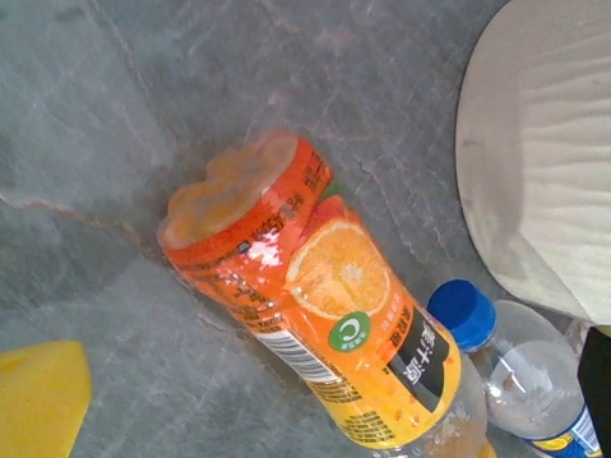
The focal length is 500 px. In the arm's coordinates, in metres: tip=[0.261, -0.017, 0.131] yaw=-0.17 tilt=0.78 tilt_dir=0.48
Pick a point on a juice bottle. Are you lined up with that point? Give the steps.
Juice bottle: pixel (332, 320)
Going straight down, the gripper lands at: (138, 259)
Gap right in the picture ≈ 0.048 m
Gap up in the picture ≈ -0.018 m
Picture right, in the arm's axes = (cos(yaw), sin(yaw)) = (cos(-0.17), sin(-0.17)) = (0.986, -0.169)
Picture up, in the arm's axes = (-sin(yaw), cos(yaw)) = (0.169, 0.986)
Move = gap right × picture right + gap up × picture up = 0.048 × (0.986, -0.169) + (-0.018) × (0.169, 0.986) = (0.044, -0.026) m
New position = tip + move = (0.261, -0.017) + (0.044, -0.026) = (0.305, -0.043) m
Length of the move = √(0.044² + (-0.026)²) = 0.051 m
Lined up (within 0.02 m)? 0.051 ≥ 0.02, so no
